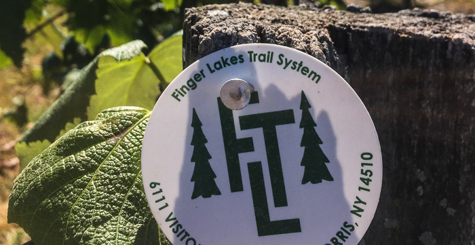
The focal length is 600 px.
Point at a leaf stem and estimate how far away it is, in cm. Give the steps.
Position in the image: (157, 74)
Endpoints: (147, 57), (164, 89)
Size in the image = sqrt((164 - 147)^2 + (89 - 57)^2) = 36 px
Real size ≈ 1.9 cm
Depth = focal length * real size / size in the image = 600 * 1.9 / 36 = 31.7 cm
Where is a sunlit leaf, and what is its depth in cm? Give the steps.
Position in the image: (124, 84)
Endpoints: (91, 98), (156, 77)
Size in the image = sqrt((156 - 91)^2 + (98 - 77)^2) = 68 px
Real size ≈ 3.4 cm
Depth = focal length * real size / size in the image = 600 * 3.4 / 68 = 30.0 cm
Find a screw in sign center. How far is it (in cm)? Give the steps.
Position in the image: (236, 93)
Endpoints: (221, 100), (252, 85)
Size in the image = sqrt((252 - 221)^2 + (100 - 85)^2) = 34 px
Real size ≈ 1.2 cm
Depth = focal length * real size / size in the image = 600 * 1.2 / 34 = 21.2 cm
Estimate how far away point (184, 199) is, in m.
0.211
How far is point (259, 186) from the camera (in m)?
0.212
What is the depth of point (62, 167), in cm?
23.9
